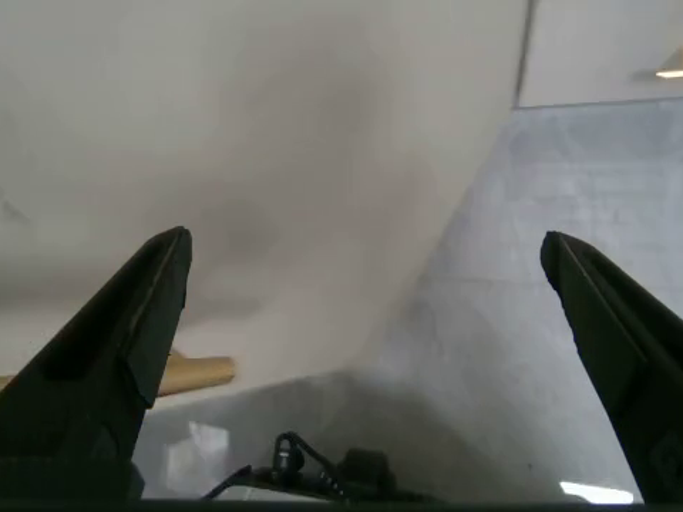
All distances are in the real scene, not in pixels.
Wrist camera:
the spot at 436,471 / the spot at 429,357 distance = 169 millimetres
depth at the spot at 485,480 = 678 millimetres
range the spot at 680,201 to the spot at 568,361 = 277 millimetres
the spot at 429,357 camera range = 726 millimetres
the spot at 436,471 z-depth = 700 millimetres
